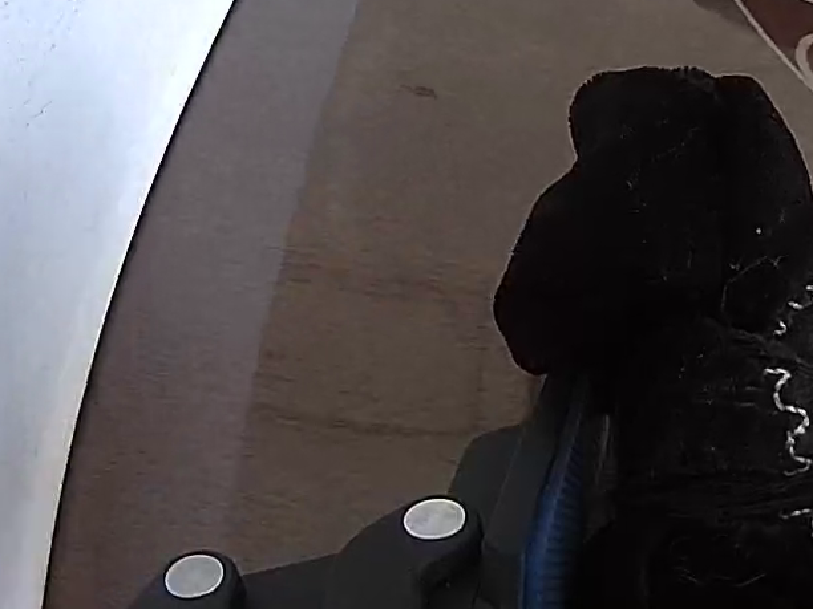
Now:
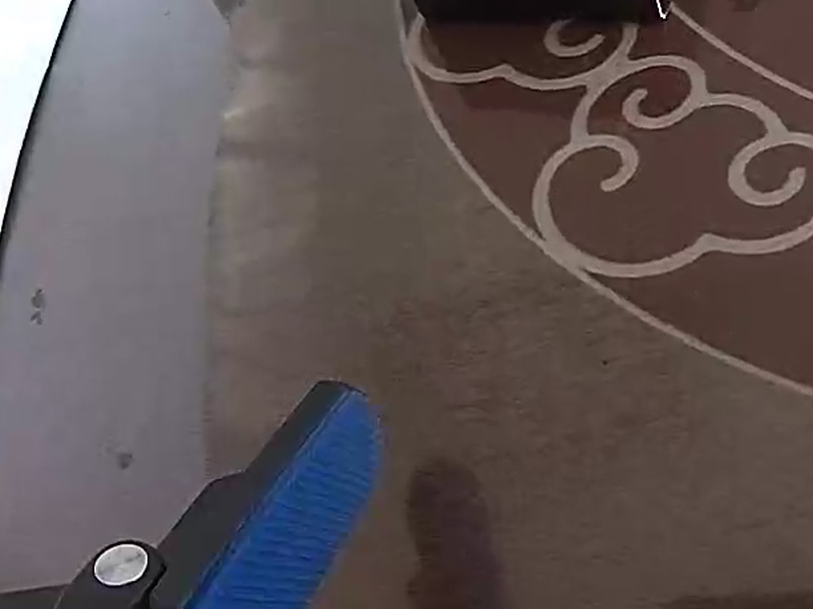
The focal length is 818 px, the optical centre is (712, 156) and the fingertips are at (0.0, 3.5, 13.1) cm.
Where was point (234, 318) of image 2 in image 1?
[553, 38]
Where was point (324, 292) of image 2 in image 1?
[638, 49]
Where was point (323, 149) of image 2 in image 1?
out of view
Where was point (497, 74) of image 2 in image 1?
out of view
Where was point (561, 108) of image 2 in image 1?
out of view
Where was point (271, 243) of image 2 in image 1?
[589, 6]
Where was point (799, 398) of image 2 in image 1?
out of view
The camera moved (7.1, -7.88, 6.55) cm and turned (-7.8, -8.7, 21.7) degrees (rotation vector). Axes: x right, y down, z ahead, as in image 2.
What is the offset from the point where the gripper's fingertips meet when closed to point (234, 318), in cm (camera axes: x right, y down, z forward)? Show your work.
Same point in image 1: (553, 38)
Lens distortion: too large to triangulate
Estimated depth ≈ 13.9 cm
Right of the camera ≈ -9.4 cm
Down from the camera ≈ 3.2 cm
From the fingertips = (right, down, depth) - fingertips = (-9.4, 3.2, 13.9) - (0.0, 3.5, 13.1) = (-9.4, -0.3, 0.8) cm
Between the fingers? no
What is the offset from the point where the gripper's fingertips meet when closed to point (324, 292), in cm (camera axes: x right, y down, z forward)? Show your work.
Same point in image 1: (638, 49)
Lens distortion: too large to triangulate
Estimated depth ≈ 14.1 cm
Right of the camera ≈ -7.3 cm
Down from the camera ≈ 2.6 cm
From the fingertips = (right, down, depth) - fingertips = (-7.3, 2.6, 14.1) - (0.0, 3.5, 13.1) = (-7.3, -0.9, 1.0) cm
Between the fingers? no
